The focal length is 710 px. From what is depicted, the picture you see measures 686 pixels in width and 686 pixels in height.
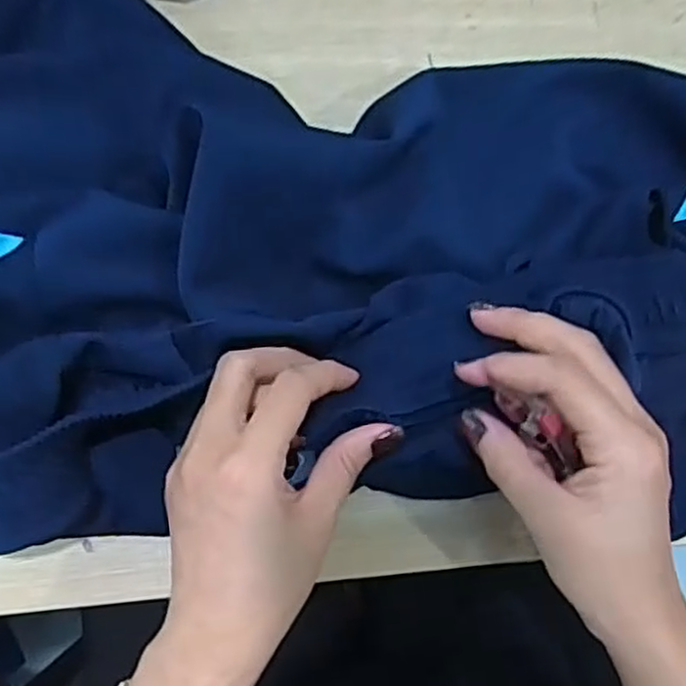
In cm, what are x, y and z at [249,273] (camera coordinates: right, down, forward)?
(-4.1, -2.6, 33.8)

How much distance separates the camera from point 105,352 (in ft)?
1.06

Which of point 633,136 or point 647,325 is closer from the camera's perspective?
point 647,325

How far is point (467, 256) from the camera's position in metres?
0.36

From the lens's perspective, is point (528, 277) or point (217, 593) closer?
point (217, 593)

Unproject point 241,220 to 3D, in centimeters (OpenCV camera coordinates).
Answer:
(-4.3, -4.7, 33.2)

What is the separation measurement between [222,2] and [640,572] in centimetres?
33.0

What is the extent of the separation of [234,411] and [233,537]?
2.15 inches

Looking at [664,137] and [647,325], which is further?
[664,137]

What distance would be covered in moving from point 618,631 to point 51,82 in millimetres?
356

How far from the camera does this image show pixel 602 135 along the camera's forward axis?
15.16 inches

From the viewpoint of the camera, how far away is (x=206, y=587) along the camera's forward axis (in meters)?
0.28

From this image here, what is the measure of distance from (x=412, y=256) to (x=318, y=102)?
93 millimetres

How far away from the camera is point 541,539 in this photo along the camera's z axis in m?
0.29

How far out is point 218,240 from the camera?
0.33 metres

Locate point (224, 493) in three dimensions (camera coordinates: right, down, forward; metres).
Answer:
(-0.047, 0.062, 0.277)

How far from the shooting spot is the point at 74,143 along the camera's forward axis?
36.6 cm

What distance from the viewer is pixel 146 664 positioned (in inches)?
11.14

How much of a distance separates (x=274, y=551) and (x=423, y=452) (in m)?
0.09

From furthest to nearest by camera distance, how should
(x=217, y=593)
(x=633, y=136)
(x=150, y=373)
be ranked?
(x=633, y=136) > (x=150, y=373) > (x=217, y=593)

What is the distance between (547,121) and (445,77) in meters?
0.06

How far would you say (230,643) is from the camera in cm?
27.3

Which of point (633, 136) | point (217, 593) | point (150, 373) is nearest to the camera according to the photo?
point (217, 593)
